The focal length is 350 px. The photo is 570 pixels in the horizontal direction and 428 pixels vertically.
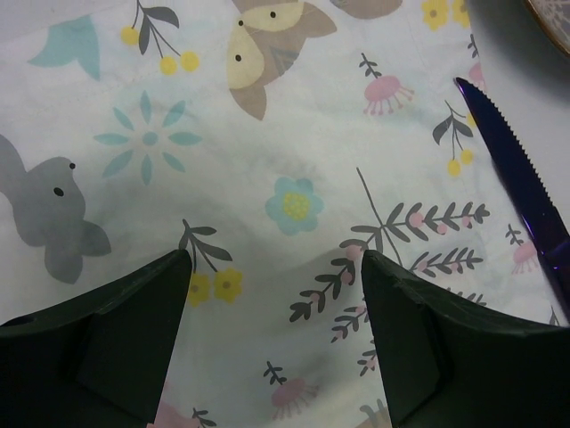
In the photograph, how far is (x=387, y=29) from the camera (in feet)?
0.51

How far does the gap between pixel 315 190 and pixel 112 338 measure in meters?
0.10

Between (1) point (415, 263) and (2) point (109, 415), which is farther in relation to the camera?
(1) point (415, 263)

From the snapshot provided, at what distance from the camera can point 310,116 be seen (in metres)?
0.15

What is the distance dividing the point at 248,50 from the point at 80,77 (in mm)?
67

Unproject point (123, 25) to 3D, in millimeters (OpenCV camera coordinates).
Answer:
(-64, -76, 135)

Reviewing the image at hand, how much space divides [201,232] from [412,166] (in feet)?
0.34

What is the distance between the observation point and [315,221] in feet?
0.52

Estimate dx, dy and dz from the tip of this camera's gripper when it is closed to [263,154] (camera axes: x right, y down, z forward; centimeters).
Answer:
(-0.5, -4.4, 0.1)

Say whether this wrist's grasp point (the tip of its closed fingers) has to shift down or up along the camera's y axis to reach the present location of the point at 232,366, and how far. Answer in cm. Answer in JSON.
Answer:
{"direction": "down", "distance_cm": 5.0}

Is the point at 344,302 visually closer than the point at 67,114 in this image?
No

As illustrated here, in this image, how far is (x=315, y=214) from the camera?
15.8 cm

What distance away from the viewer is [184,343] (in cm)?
15.1

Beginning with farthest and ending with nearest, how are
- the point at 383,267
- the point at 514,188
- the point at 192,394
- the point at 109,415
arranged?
1. the point at 514,188
2. the point at 192,394
3. the point at 383,267
4. the point at 109,415

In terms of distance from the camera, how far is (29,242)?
135 millimetres

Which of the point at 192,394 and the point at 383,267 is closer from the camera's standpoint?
the point at 383,267

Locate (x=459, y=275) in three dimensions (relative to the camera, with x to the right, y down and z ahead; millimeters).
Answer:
(88, 29, 177)

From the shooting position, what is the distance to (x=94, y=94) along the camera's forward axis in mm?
135

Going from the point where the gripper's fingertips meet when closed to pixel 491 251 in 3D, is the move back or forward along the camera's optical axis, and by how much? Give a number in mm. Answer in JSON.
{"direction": "forward", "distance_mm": 30}

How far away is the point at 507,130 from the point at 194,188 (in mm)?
156

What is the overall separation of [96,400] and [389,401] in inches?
3.32

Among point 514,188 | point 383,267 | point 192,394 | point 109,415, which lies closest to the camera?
point 109,415

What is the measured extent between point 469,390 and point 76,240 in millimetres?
142

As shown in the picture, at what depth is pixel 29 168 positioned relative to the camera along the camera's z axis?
13.3 cm

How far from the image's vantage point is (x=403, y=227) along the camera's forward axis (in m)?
0.17

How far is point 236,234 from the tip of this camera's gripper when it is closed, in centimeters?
1.9

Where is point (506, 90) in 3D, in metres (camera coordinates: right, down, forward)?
(0.110, -0.064, 0.172)
